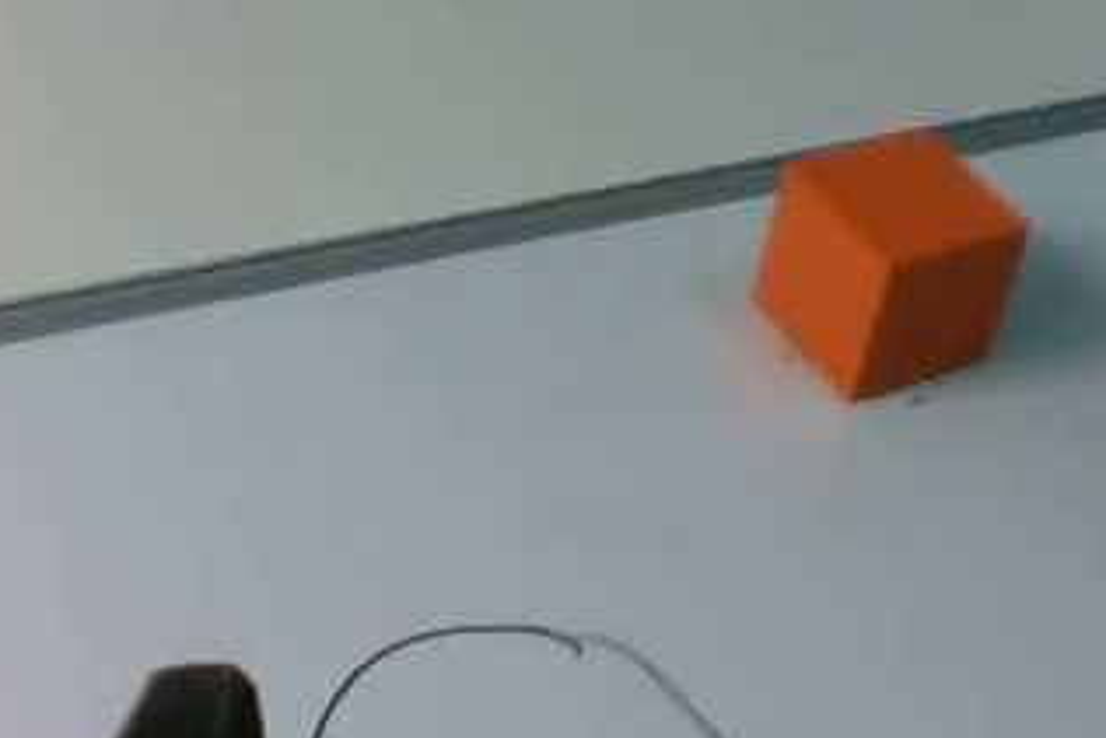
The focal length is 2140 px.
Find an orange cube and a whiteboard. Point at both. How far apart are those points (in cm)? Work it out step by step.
Orange cube: at (887, 267), depth ≈ 57.4 cm
Whiteboard: at (1072, 634), depth ≈ 54.6 cm
Offset in the image plane ≈ 10.0 cm
Depth offset = 57.4 − 54.6 = 2.8 cm
Distance = √(offset in the image plane² + depth offset²) = √(10.0² + 2.8²) = 10.4 cm
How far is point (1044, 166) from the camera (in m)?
0.70
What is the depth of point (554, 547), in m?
0.55
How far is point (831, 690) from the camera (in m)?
0.53
